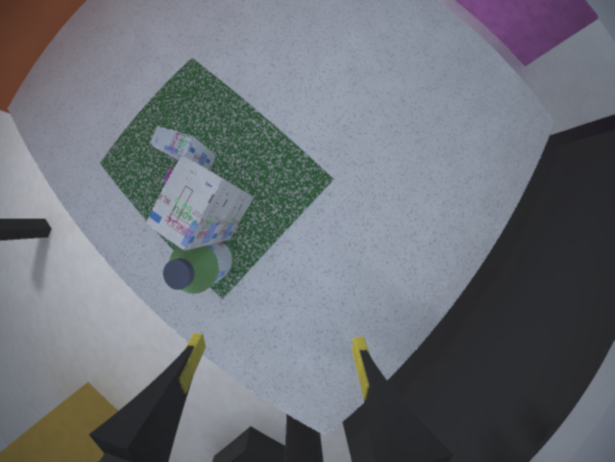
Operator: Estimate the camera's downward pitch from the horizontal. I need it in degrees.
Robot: 87
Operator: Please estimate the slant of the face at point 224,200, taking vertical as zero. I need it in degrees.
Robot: 0
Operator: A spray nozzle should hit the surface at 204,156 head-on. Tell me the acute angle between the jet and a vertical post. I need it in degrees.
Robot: 90
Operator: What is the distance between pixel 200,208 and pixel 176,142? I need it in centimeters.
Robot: 12.0
